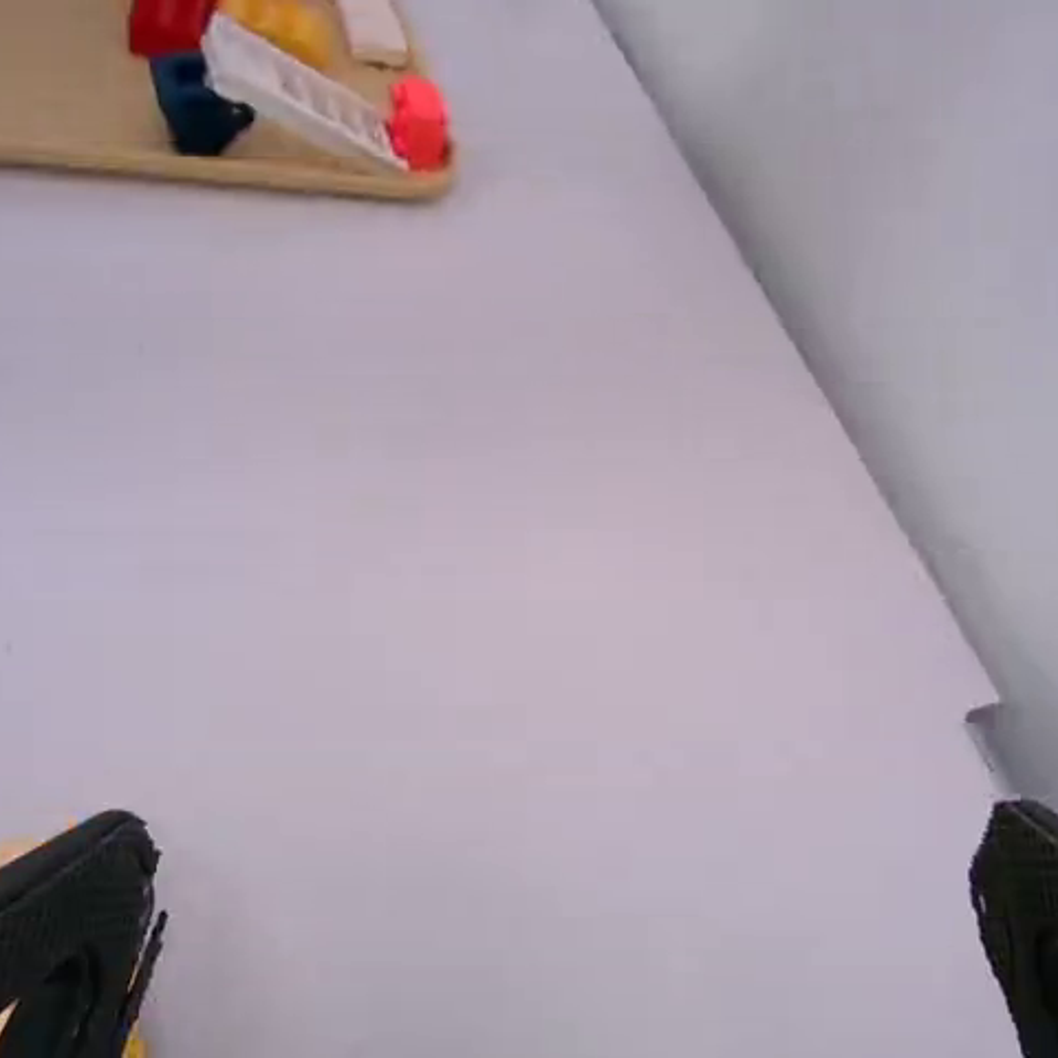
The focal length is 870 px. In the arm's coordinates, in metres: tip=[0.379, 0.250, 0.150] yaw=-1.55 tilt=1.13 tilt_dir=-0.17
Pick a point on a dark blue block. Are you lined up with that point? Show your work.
Dark blue block: pixel (201, 120)
Going straight down, the gripper lands at: (334, 1050)
Error right in the image ~ -0.119 m
Error up in the image ~ 0.354 m
Image right, in the arm's axes = (cos(yaw), sin(yaw)) = (cos(-1.55), sin(-1.55)) = (0.021, -1.000)
Image up, in the arm's axes = (-sin(yaw), cos(yaw)) = (1.000, 0.021)
Move = error right * image right + error up * image up = -0.119 * (0.021, -1.000) + 0.354 * (1.000, 0.021) = (0.352, 0.126) m
New position = tip + move = (0.379, 0.250) + (0.352, 0.126) = (0.731, 0.376) m
Distance to move = sqrt(0.352**2 + 0.126**2) = 0.374 m
Lined up (within 0.02 m)? 0.374 >= 0.02, so no
